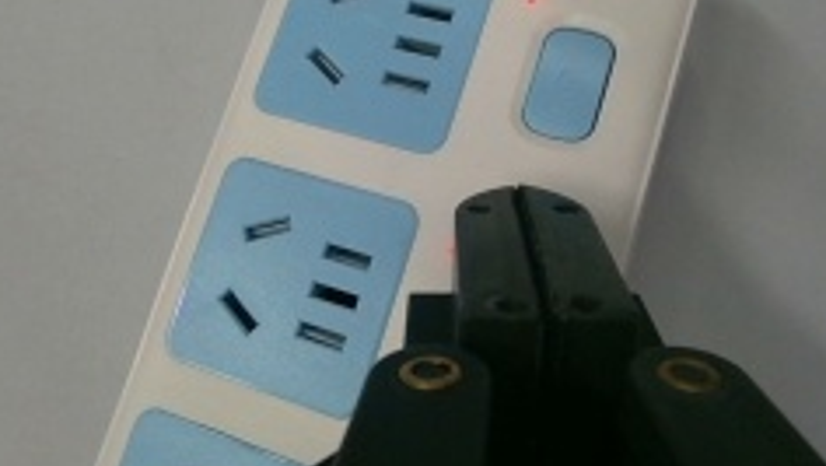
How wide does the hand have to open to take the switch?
1.1 centimetres.
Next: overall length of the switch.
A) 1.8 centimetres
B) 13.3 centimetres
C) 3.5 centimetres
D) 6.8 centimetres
A)
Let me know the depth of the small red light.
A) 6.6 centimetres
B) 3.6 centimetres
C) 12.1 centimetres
C)
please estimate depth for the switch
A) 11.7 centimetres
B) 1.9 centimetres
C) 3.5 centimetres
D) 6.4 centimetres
A)
